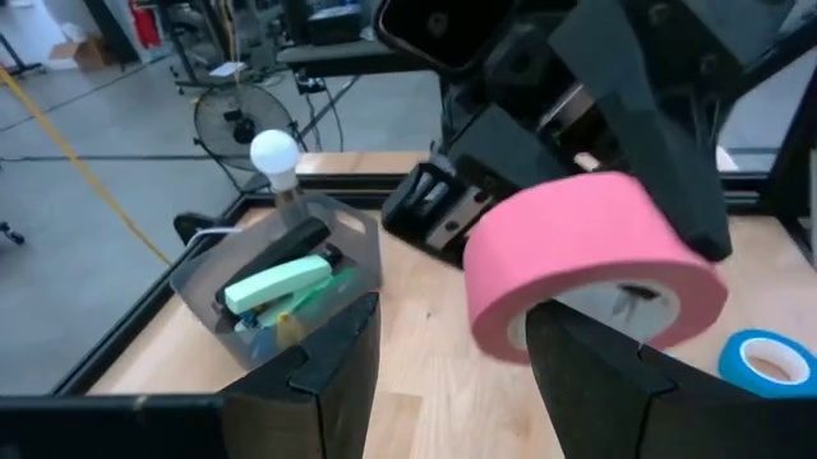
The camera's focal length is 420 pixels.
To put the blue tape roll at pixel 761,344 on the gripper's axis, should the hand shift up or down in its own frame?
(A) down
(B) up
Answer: A
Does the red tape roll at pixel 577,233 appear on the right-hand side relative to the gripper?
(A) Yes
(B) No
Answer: A
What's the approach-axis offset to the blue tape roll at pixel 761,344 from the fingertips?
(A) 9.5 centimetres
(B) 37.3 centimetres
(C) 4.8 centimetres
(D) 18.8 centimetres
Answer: D
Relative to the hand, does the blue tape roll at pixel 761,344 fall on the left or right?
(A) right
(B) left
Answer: A
